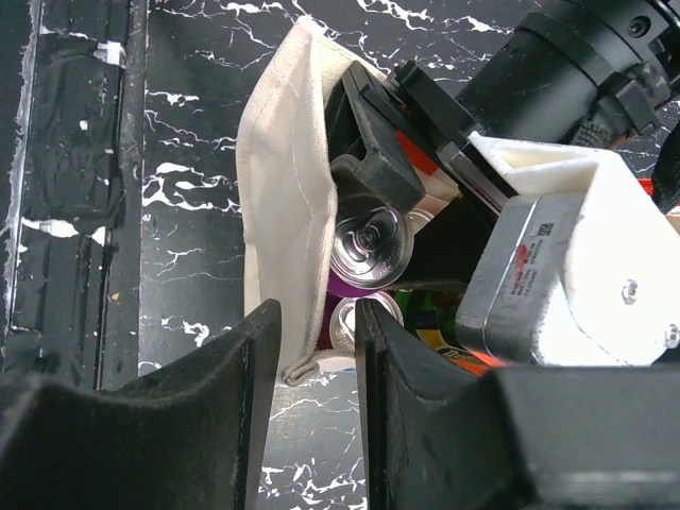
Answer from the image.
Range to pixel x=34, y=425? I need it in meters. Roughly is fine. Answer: It's 0.03 meters away.
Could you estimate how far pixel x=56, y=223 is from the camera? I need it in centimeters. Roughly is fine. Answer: 34 centimeters.
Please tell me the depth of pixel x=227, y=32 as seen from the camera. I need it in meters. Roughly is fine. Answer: Its depth is about 0.39 meters.
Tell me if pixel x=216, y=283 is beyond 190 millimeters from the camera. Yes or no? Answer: yes
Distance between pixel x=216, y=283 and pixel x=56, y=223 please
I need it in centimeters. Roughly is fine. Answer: Around 13 centimeters, point to point.
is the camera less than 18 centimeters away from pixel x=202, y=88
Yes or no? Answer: no
